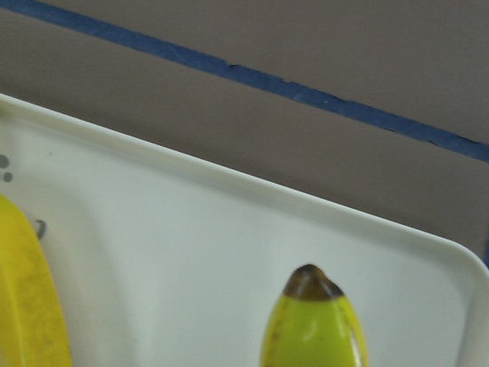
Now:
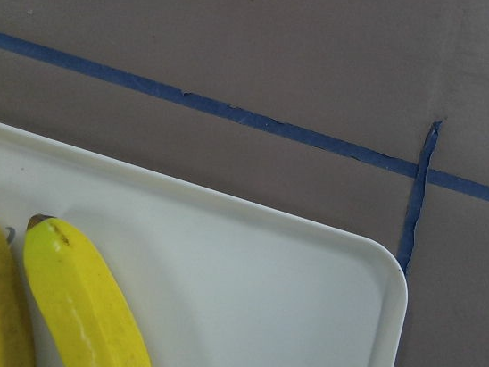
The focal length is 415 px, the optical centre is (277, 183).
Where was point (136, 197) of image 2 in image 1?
[175, 188]
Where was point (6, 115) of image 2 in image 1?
[26, 91]
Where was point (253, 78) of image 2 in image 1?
[311, 46]
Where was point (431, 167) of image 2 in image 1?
out of view
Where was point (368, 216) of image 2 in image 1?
[449, 213]
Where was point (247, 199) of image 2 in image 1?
[304, 191]
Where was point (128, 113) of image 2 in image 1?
[164, 89]
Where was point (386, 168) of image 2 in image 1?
[470, 155]
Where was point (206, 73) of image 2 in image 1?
[255, 41]
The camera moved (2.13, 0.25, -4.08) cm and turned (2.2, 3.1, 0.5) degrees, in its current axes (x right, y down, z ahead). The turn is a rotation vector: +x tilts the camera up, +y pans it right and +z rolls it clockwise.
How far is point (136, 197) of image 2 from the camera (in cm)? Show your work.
Match in image 1: (175, 188)
Lens distortion: small
Without the rotation = (175, 188) rotated by (-2.2, -3.1, -0.5) degrees = (151, 205)
Parallax in x = 151 - 136 = 15 px
Pixels from centre = 151 - 277 = -126 px
Depth = (focal length * move right - pixels from centre * move ahead) / parallax = (415 * 2.13 - (-126) * (-4.08)) / 15 = (883.95 - 514.08) / 15 = 369.87 / 15 = 24.7 cm
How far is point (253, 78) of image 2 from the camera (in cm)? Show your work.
Match in image 1: (311, 46)
Lens distortion: small
Without the rotation = (311, 46) rotated by (-2.2, -3.1, -0.5) degrees = (287, 64)
Parallax in x = 287 - 253 = 34 px
Pixels from centre = 287 - 277 = 10 px
Depth = (focal length * move right - pixels from centre * move ahead) / parallax = (415 * 2.13 - 10 * (-4.08)) / 34 = (883.95 - (-40.8)) / 34 = 924.75 / 34 = 27.2 cm
